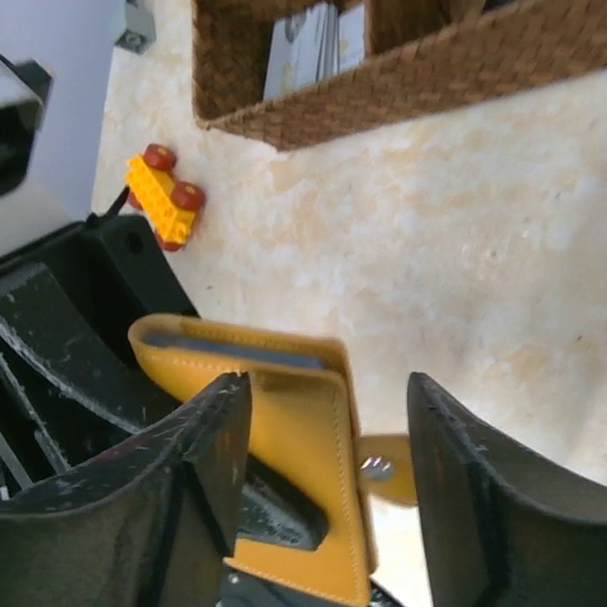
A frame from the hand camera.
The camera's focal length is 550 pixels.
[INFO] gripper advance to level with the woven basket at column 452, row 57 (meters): 0.17
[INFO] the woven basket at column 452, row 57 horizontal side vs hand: right
